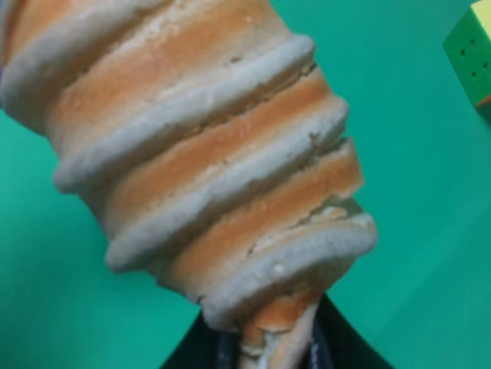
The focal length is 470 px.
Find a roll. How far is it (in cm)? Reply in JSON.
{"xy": [191, 154], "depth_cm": 8.7}
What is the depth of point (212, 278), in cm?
9.0
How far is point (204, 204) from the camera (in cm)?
8.6
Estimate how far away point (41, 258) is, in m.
0.336
